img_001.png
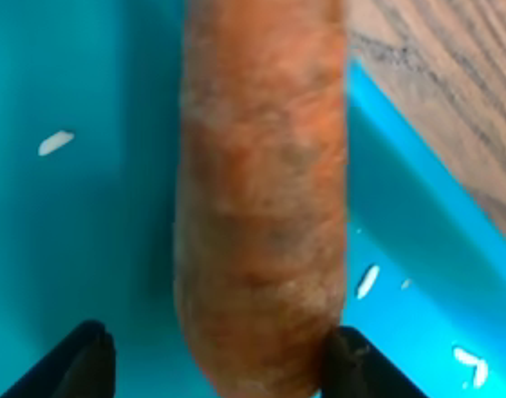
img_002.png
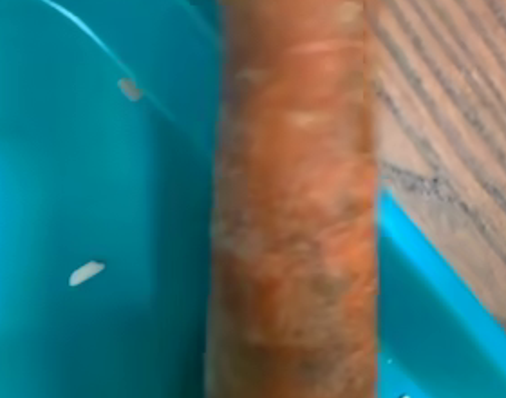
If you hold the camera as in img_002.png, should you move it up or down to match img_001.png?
Down.
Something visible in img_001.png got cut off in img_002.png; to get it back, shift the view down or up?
Down.
